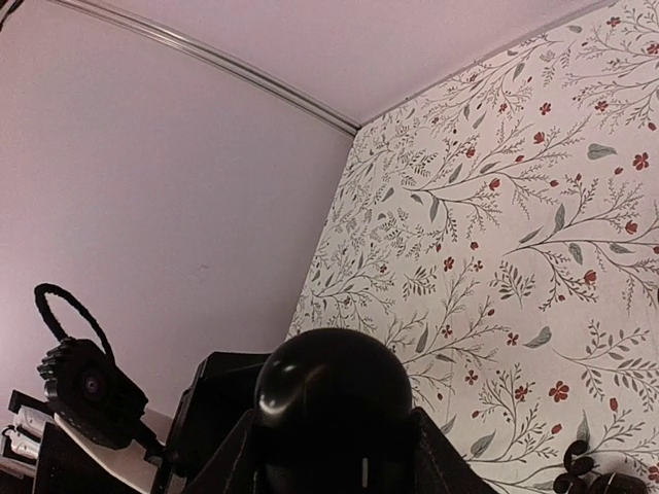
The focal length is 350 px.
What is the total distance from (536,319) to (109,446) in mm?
313

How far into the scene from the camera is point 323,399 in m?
0.071

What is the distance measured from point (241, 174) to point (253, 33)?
303 mm

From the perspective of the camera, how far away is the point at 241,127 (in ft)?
2.415

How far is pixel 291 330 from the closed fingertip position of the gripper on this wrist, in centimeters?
61.6

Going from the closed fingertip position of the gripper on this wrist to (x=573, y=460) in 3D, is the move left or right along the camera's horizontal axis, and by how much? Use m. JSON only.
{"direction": "right", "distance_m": 0.172}

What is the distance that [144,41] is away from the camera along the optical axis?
0.630m

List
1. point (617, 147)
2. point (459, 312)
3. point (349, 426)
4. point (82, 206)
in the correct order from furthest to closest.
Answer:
point (82, 206), point (459, 312), point (617, 147), point (349, 426)

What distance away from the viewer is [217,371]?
0.184m

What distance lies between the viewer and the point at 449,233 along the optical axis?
40.2 centimetres

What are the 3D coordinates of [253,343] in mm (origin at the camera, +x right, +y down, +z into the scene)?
(-167, 213, 734)

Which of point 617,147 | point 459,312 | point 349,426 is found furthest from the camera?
point 459,312

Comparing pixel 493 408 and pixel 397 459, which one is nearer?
pixel 397 459

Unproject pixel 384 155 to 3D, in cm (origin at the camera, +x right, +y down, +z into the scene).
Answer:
(9.9, -16.4, 62.4)

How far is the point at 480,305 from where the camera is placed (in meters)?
0.323

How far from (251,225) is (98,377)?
2.041ft

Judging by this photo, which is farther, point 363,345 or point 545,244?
point 545,244

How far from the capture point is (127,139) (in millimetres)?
623

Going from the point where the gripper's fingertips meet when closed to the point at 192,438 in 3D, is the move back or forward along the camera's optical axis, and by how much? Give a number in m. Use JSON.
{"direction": "forward", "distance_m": 0.065}

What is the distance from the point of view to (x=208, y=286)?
69.7cm

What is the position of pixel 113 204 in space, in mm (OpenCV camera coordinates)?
(-436, -83, 612)

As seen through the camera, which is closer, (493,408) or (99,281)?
(493,408)

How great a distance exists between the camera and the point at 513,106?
367 millimetres

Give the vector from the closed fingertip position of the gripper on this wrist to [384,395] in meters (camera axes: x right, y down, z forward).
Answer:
(0.011, -0.018, -0.019)

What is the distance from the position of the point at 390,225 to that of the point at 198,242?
15.80 inches

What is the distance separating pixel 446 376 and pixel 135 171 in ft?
2.178

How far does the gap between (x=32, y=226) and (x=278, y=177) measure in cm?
55.3
